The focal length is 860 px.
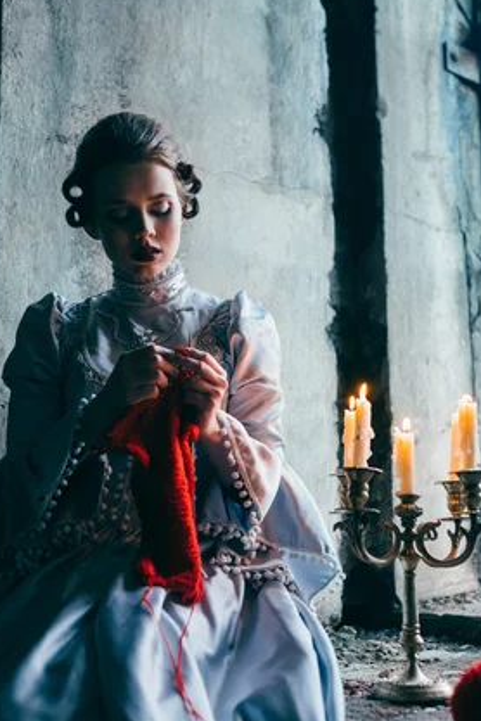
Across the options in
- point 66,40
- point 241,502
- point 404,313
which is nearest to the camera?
point 241,502

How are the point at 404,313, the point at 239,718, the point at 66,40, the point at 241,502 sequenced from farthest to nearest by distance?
the point at 404,313, the point at 66,40, the point at 241,502, the point at 239,718

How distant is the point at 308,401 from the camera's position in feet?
8.79

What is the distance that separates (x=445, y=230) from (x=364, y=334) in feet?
1.59

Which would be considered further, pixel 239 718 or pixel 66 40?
pixel 66 40

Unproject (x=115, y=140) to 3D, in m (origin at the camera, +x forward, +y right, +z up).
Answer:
(1.84, -0.26, 0.46)

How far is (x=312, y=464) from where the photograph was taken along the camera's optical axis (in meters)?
2.64

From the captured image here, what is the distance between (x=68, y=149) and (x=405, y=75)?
4.13ft

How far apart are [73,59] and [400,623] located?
185 cm

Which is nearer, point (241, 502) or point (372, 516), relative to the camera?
point (241, 502)

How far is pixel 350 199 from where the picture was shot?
114 inches

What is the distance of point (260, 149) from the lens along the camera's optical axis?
107 inches

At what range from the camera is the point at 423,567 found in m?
2.65

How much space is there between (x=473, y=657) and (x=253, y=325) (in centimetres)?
104

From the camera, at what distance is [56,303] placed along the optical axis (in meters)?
1.93

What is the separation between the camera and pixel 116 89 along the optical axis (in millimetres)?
2422

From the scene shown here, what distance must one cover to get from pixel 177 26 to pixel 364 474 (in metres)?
1.59

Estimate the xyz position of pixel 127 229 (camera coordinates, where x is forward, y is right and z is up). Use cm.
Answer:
(184, -24, 28)

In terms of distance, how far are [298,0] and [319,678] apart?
2278mm

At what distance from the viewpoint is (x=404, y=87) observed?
2924 mm

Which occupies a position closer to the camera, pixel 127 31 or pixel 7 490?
pixel 7 490

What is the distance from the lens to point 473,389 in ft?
9.48

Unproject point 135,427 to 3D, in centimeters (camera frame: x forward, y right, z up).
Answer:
(160, -20, -13)
